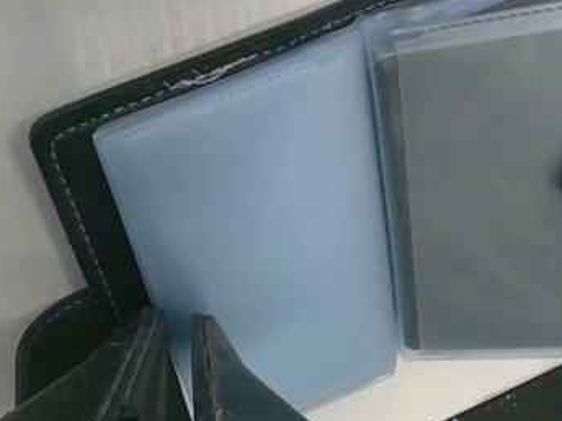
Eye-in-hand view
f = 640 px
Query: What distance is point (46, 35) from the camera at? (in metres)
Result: 0.114 metres
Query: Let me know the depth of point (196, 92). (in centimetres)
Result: 12.8 centimetres
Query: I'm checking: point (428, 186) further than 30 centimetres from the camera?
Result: no
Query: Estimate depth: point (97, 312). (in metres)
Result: 0.137 metres
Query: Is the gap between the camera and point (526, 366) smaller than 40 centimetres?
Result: yes
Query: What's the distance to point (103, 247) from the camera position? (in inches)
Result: 5.1 inches
